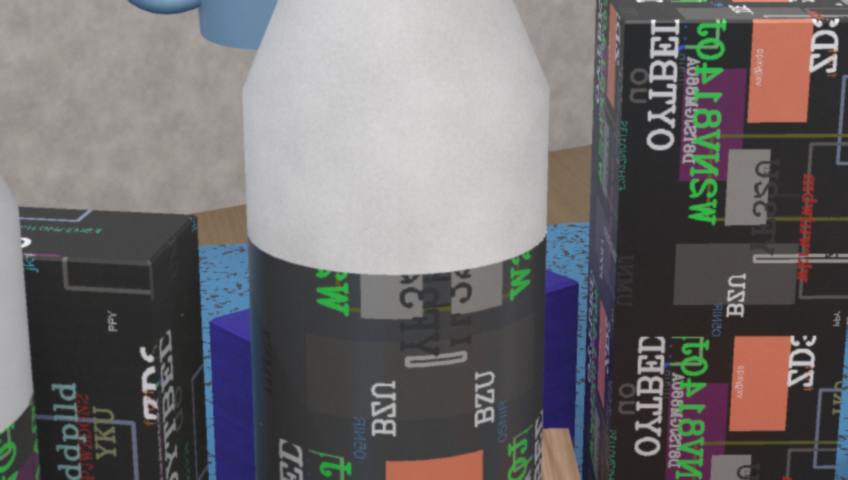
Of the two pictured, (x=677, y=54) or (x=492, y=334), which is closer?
(x=492, y=334)

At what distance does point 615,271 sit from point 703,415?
0.053 metres

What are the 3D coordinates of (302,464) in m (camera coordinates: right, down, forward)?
(-0.030, 0.055, 0.415)

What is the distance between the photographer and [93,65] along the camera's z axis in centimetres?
358.7

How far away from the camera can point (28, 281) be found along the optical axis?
386mm

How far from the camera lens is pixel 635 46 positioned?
46.5 centimetres

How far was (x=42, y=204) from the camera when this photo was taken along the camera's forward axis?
11.832ft

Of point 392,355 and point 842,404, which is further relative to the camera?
point 842,404

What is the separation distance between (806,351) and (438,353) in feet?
0.472

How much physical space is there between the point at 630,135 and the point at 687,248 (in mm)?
38

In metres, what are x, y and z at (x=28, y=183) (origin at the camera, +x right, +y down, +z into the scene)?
(-0.841, -0.120, 3.577)

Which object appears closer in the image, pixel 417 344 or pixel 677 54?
pixel 417 344

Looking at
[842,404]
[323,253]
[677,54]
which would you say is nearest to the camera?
[323,253]

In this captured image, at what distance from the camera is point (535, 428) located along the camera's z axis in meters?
0.429

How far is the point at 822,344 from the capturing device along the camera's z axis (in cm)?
49.3

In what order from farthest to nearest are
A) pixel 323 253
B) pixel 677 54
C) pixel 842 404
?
pixel 842 404 → pixel 677 54 → pixel 323 253

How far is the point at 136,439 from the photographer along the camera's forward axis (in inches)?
15.51

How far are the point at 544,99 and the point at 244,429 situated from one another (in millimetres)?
214

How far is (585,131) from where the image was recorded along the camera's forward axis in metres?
4.371

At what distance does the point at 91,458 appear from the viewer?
398 millimetres

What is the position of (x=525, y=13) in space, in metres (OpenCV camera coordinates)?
(0.252, -0.562, 4.169)

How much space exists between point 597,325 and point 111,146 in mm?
3220
